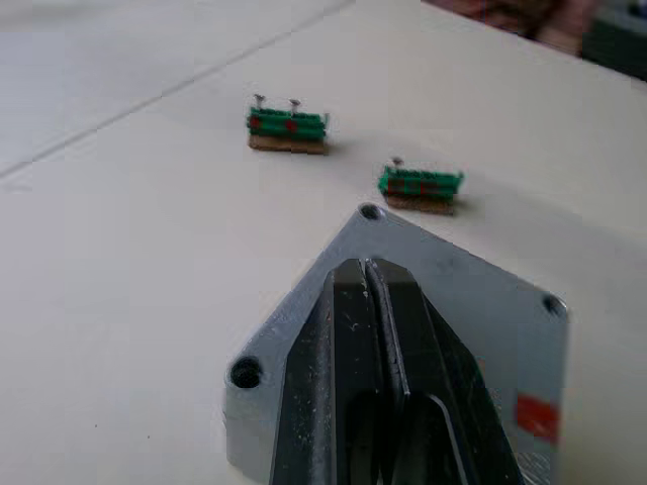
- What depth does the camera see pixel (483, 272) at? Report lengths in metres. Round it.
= 0.13
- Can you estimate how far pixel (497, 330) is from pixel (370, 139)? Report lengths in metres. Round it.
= 0.18
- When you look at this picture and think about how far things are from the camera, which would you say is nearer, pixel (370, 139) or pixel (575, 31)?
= pixel (370, 139)
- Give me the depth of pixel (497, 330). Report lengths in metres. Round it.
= 0.11
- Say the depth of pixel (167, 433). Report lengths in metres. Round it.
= 0.13
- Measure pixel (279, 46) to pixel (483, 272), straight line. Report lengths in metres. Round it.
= 0.29
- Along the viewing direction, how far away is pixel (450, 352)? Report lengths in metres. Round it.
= 0.07
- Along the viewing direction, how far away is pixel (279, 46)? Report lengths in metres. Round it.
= 0.34
